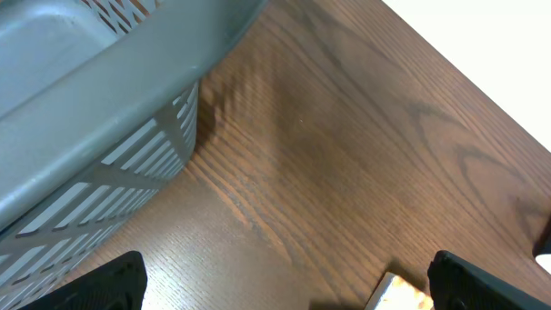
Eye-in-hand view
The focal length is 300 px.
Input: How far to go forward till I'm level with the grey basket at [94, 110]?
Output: 6 mm
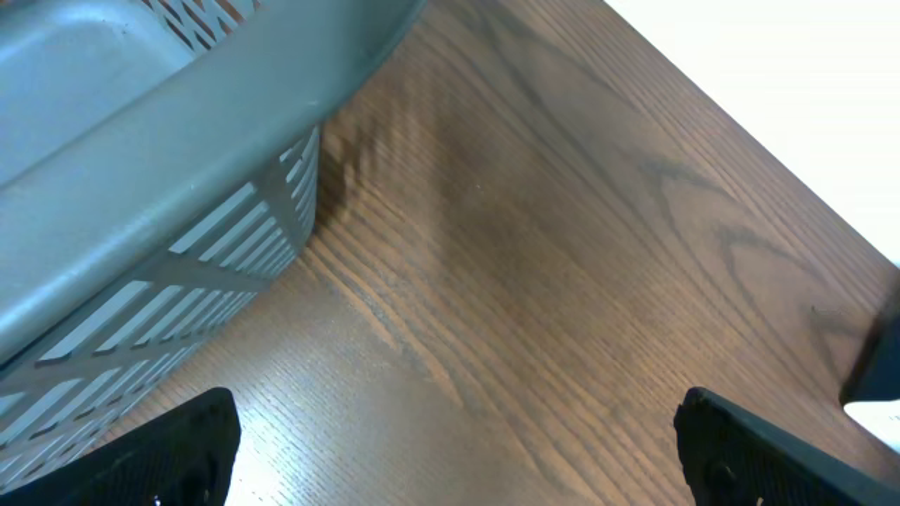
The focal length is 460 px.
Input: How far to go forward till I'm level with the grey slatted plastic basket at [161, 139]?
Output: 10 mm
